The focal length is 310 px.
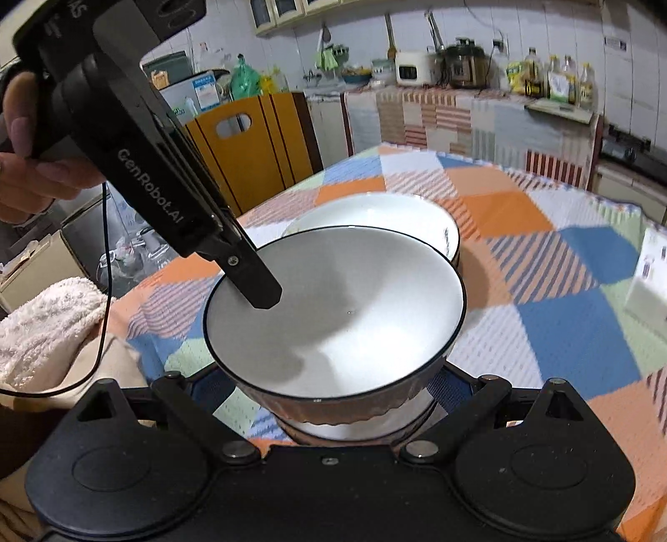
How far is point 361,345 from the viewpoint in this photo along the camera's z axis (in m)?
0.164

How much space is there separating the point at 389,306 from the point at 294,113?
2.483ft

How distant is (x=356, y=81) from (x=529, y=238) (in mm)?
1846

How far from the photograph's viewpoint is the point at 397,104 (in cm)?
136.1

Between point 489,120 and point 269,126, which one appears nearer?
point 269,126

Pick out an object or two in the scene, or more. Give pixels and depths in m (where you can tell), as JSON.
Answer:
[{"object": "white towel", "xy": [50, 316]}, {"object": "bowl", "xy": [354, 308], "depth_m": 0.177}]

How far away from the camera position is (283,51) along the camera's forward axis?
6.731ft

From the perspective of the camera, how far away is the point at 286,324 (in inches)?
6.67

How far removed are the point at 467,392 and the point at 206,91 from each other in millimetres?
1525

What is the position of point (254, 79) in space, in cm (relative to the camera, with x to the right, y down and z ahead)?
(-60.7, -173.5, 209.4)

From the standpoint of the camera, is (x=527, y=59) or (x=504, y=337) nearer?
(x=504, y=337)

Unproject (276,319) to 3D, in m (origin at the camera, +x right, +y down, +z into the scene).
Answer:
(-0.028, 0.016, 0.167)

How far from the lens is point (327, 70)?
1.891 metres

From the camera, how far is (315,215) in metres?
0.402

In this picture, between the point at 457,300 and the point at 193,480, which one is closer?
the point at 193,480

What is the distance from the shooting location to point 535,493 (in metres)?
0.037

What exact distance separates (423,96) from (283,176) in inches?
36.79

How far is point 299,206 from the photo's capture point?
1.793 feet
